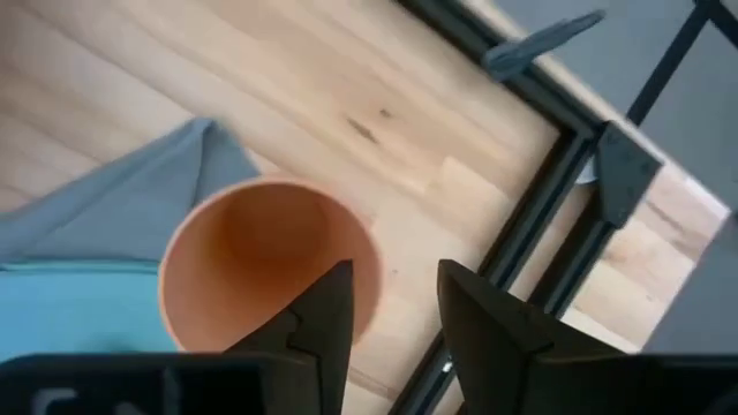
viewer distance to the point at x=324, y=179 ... 26 centimeters.
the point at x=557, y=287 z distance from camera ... 30 centimeters.
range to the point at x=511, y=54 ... 25 centimeters.
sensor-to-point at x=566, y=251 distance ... 30 centimeters.
